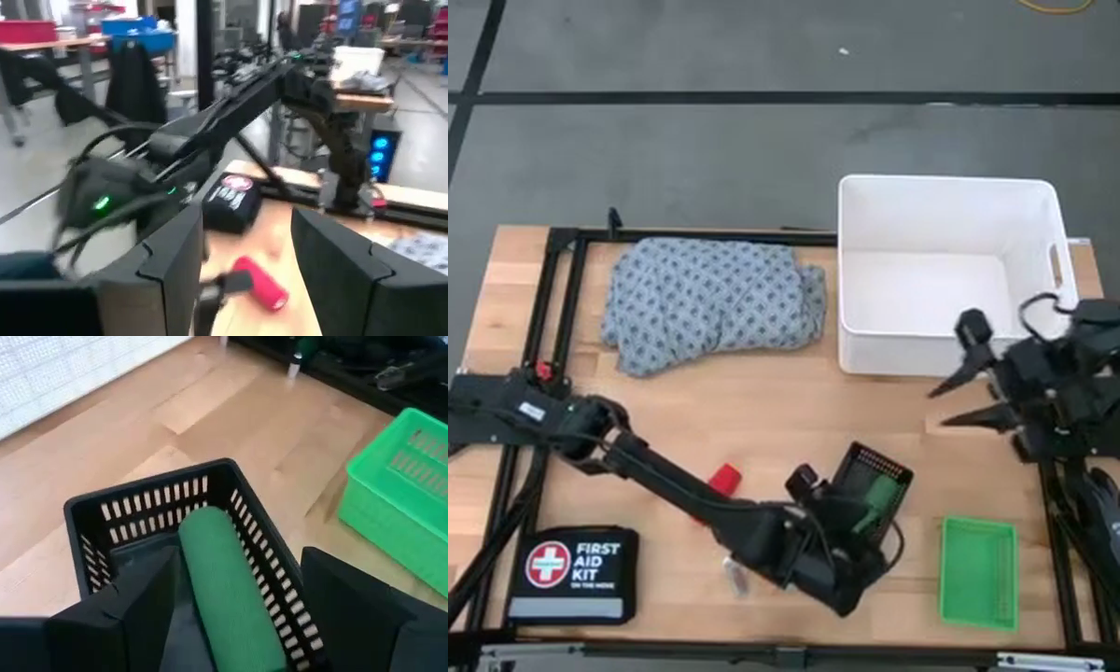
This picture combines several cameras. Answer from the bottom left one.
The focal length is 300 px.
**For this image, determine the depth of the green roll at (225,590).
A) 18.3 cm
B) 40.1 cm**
A)

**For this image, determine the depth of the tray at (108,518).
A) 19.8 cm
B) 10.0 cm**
A)

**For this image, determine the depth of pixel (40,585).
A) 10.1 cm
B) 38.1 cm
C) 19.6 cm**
C)

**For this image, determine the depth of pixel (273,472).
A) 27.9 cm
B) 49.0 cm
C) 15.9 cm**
A)

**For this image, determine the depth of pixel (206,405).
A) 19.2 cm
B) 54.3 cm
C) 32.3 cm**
C)

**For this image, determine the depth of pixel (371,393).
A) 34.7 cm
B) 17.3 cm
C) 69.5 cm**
A)

